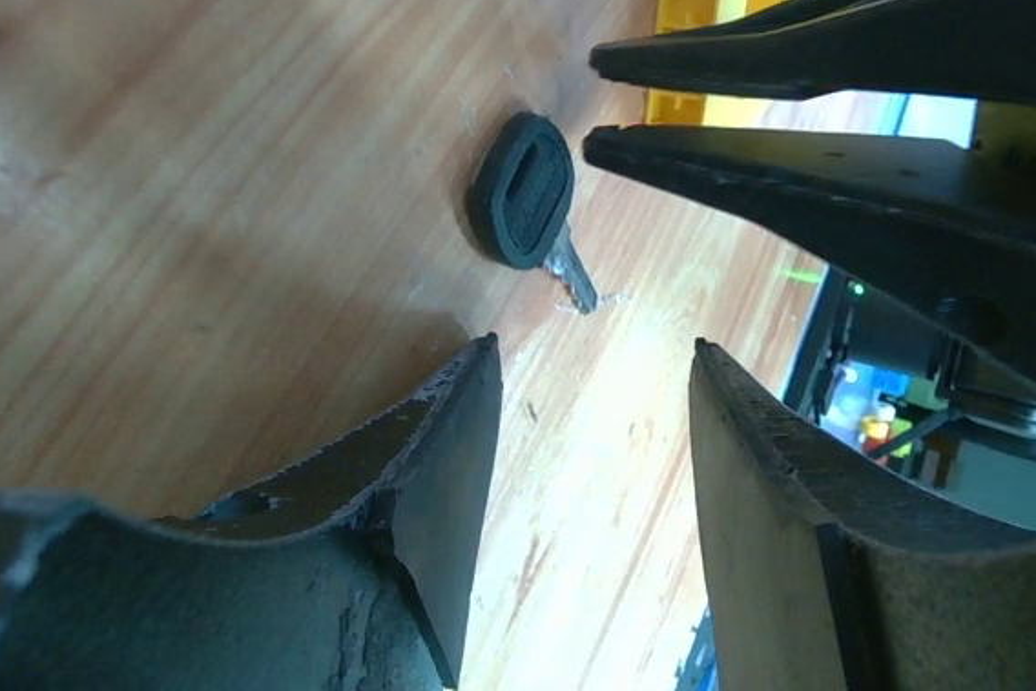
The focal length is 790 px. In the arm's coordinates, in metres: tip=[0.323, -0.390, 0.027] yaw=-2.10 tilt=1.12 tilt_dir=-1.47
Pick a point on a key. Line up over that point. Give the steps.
Key: pixel (522, 188)
Spot straight below the gripper: (506, 330)
Gap right in the picture ≈ -0.002 m
Gap up in the picture ≈ 0.030 m
Picture right, in the arm's axes = (cos(yaw), sin(yaw)) = (cos(-2.10), sin(-2.10)) = (-0.505, -0.863)
Picture up, in the arm's axes = (-sin(yaw), cos(yaw)) = (0.863, -0.505)
Move = gap right × picture right + gap up × picture up = -0.002 × (-0.505, -0.863) + 0.030 × (0.863, -0.505) = (0.027, -0.013) m
Goal = tip + move = (0.323, -0.390) + (0.027, -0.013) = (0.350, -0.403) m
Length of the move = √(0.027² + (-0.013)²) = 0.030 m
Lined up before the move (within 0.02 m)? 0.030 ≥ 0.02, so no
